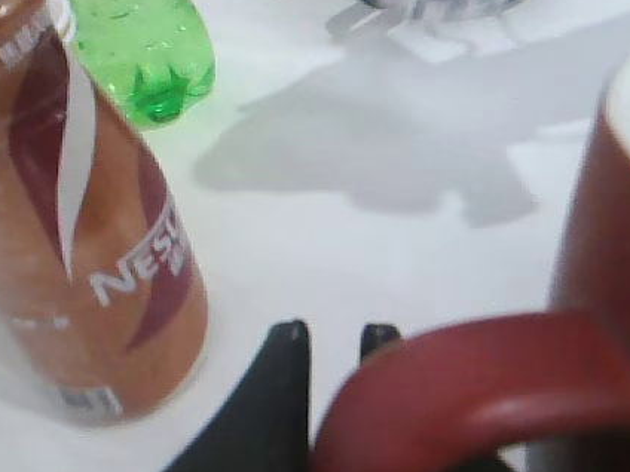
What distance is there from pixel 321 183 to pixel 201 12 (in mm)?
182

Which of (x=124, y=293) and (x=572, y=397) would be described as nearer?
(x=572, y=397)

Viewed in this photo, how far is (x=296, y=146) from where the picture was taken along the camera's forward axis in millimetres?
320

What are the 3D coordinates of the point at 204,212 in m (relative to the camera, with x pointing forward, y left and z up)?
(0.297, 0.045, 0.009)

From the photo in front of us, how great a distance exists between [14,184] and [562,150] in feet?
0.691

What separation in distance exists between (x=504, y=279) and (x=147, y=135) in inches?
7.14

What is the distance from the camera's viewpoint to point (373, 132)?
0.319 m

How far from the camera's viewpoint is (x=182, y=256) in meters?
0.217

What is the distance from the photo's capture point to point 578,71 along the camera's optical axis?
330 millimetres

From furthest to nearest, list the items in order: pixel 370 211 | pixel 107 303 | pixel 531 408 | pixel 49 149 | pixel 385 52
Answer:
pixel 385 52, pixel 370 211, pixel 107 303, pixel 49 149, pixel 531 408

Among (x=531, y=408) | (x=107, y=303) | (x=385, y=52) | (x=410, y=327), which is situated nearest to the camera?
(x=531, y=408)

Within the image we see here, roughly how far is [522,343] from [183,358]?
0.549 feet

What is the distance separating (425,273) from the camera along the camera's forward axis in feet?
0.841

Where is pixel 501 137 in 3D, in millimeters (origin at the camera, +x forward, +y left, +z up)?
(306, -79, 42)

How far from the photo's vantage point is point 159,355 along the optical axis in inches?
8.56

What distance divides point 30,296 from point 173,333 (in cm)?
4.4

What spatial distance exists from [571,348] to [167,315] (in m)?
0.156

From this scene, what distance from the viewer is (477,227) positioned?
270 millimetres

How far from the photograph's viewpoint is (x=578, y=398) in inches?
2.75

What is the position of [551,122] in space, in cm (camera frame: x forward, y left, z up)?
(30.7, -10.0, 4.8)

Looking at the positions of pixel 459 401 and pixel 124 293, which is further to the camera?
pixel 124 293

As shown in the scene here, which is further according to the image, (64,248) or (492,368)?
(64,248)

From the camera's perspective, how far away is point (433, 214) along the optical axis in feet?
0.912
